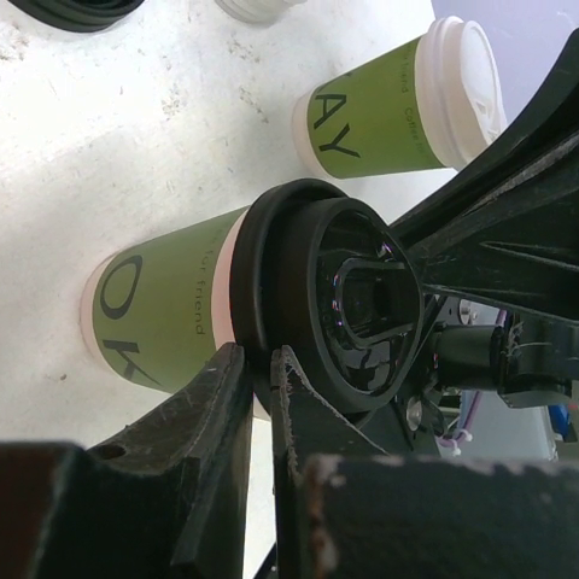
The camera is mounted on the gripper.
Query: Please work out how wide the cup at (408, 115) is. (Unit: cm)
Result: About 7.5 centimeters, judging by the image.
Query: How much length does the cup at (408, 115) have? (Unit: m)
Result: It comes to about 0.130 meters.
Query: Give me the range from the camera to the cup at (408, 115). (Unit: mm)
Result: 297 millimeters.
